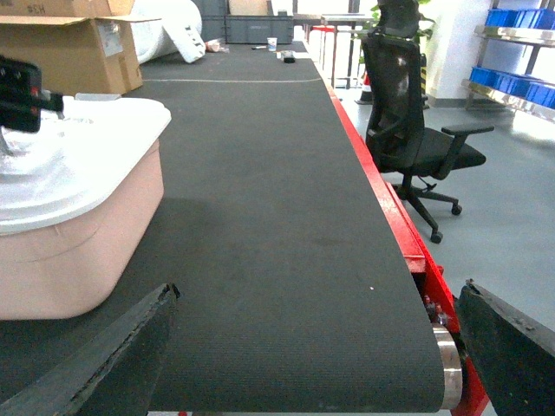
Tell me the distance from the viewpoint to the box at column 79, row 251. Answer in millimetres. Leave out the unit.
323
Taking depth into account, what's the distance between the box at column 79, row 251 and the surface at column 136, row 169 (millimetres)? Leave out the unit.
142
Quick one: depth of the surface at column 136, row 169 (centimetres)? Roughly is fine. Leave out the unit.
43
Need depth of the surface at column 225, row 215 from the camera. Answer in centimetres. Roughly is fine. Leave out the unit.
56
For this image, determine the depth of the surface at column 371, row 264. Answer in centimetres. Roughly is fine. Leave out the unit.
45
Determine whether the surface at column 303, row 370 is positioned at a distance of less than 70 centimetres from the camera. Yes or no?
yes
